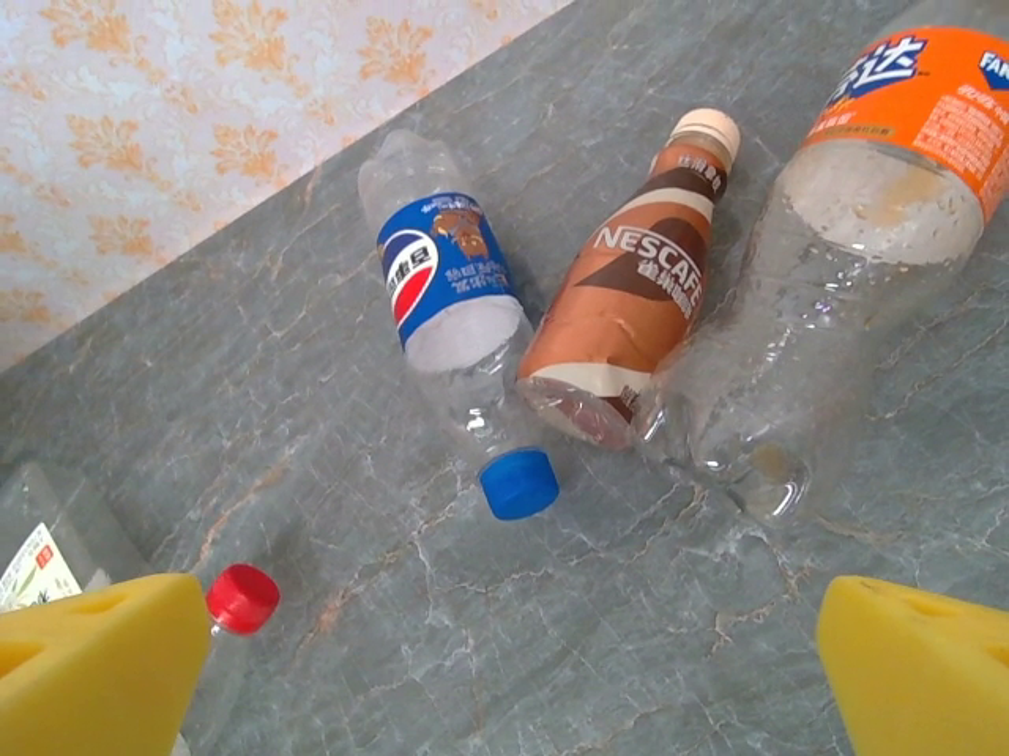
### To slide the brown bottle at [625, 306] toward the blue-capped bottle at [464, 326], which way do I push it, left or right, from the camera's view?
a. left
b. right
a

### Does nudging the blue-capped bottle at [464, 326] on its right side, as the camera sees it, move it closer or farther, relative to the brown bottle at [625, 306]?
a. closer
b. farther
b

